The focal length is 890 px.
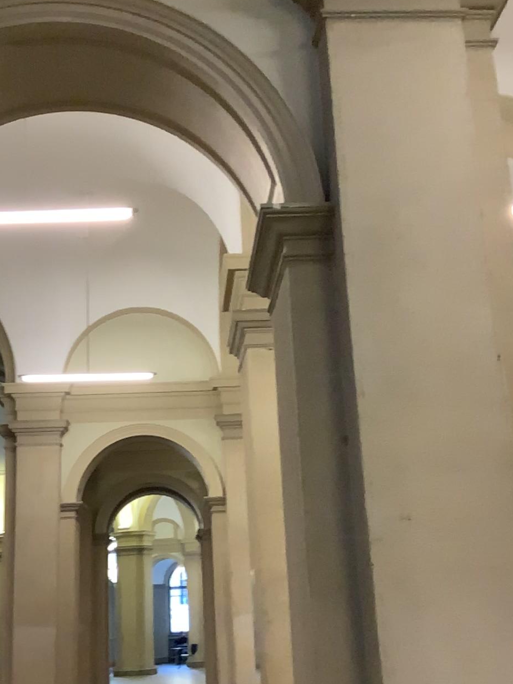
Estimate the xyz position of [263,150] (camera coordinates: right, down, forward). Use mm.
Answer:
(28, -752, 3514)

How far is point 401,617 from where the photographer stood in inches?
111

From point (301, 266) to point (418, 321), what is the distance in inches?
19.9

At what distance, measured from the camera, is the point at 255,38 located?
3.66 meters

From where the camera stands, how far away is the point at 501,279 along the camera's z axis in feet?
10.9

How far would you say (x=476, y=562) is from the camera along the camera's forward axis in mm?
2890

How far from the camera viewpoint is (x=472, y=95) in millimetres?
3449

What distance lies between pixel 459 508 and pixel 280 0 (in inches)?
86.7

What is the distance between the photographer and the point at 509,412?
10.1 ft

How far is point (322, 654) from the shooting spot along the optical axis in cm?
303

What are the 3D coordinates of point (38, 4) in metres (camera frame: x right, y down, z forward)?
(-0.88, -1.36, 3.61)

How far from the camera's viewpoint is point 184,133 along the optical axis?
4.07 m

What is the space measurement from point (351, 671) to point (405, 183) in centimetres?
173

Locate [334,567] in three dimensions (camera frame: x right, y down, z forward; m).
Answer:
(0.27, 0.78, 3.04)

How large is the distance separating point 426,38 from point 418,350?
49.9 inches

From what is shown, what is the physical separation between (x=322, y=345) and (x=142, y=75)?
1494 mm

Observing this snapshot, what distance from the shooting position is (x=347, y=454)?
3029mm
